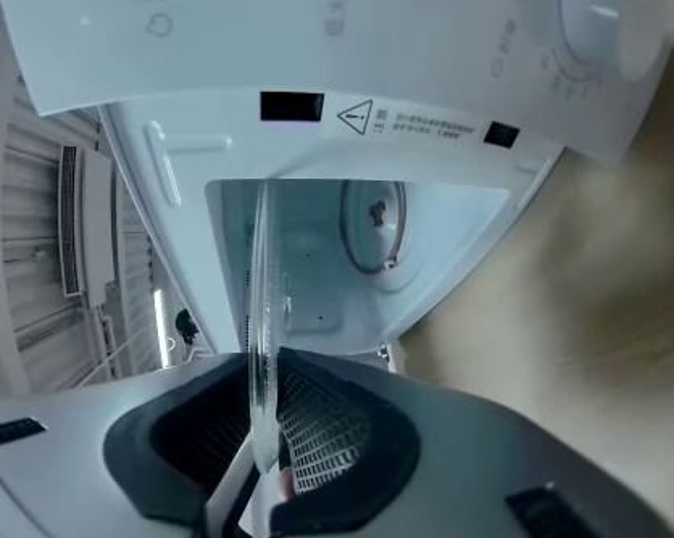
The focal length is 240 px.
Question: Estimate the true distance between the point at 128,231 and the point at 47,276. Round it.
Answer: 156 cm.

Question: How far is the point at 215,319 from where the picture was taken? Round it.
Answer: 19 cm.

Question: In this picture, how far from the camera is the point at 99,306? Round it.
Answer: 180 cm.

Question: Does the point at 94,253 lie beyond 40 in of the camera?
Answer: Yes.

